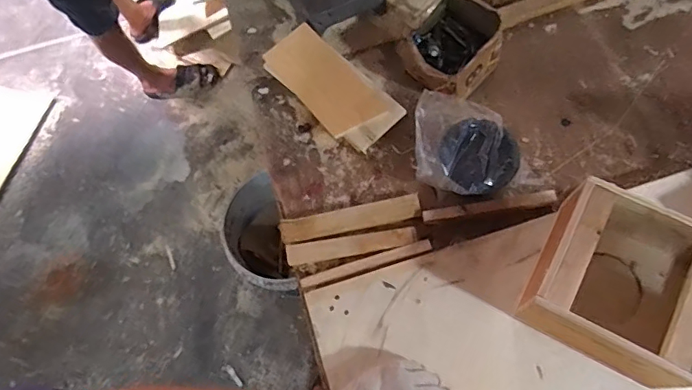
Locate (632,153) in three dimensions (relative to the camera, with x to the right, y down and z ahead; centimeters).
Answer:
(41.2, -6.0, 71.1)

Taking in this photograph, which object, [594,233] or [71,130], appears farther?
[71,130]

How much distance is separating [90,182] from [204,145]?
0.377 meters

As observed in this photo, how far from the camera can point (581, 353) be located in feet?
1.909

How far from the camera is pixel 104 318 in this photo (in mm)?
1441

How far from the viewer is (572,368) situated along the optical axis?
0.581m

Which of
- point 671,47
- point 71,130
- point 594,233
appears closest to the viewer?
point 594,233

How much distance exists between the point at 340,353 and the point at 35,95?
1.579m

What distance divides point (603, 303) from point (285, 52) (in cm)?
57.3

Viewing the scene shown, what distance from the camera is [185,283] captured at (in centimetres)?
145.9

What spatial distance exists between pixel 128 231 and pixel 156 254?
129mm

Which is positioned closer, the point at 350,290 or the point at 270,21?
the point at 350,290

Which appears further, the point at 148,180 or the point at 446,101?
the point at 148,180

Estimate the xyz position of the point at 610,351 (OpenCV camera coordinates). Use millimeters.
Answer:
(276, 163, 515)

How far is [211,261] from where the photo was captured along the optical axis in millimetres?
1463

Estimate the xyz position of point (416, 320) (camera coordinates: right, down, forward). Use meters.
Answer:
(0.088, 0.158, 0.620)

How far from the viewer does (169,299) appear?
144.6 centimetres

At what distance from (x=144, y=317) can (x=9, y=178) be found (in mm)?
659

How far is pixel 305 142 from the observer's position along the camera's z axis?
76.2 cm

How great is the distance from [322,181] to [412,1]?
363 millimetres

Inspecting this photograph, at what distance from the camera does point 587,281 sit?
0.619 metres

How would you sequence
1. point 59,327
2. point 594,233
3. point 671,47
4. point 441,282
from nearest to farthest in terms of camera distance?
point 594,233
point 441,282
point 671,47
point 59,327

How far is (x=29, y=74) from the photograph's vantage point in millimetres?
1687
